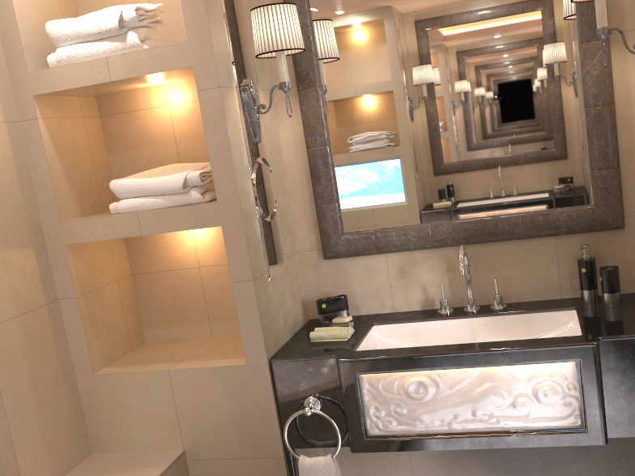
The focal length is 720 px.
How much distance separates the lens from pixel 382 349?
2.37 m

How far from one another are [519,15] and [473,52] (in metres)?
0.20

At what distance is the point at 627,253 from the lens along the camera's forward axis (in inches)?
100

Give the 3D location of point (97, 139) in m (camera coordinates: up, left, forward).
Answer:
(0.39, 0.85, 2.87)

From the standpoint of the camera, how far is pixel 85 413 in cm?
271

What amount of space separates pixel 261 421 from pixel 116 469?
0.54 meters

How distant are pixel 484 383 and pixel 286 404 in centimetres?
69

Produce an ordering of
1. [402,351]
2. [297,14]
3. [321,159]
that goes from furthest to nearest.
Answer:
[321,159], [297,14], [402,351]

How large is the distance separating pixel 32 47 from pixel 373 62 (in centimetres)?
120

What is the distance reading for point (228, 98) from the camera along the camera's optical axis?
2398mm

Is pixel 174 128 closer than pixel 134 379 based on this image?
No

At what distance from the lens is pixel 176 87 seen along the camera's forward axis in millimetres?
2788

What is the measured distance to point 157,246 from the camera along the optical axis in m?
2.93

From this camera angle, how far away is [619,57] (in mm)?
2444

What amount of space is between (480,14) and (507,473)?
172cm

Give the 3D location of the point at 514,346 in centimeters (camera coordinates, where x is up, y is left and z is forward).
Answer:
(-34, -61, 219)

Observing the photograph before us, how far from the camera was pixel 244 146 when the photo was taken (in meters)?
2.48

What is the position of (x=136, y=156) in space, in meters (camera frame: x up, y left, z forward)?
(0.32, 0.71, 2.89)

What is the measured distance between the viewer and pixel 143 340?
9.89 ft

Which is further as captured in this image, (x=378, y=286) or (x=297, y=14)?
(x=378, y=286)

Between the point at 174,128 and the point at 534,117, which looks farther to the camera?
the point at 174,128

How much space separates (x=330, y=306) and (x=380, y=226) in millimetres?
362

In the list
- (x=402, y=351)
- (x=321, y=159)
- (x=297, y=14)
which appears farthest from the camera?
(x=321, y=159)
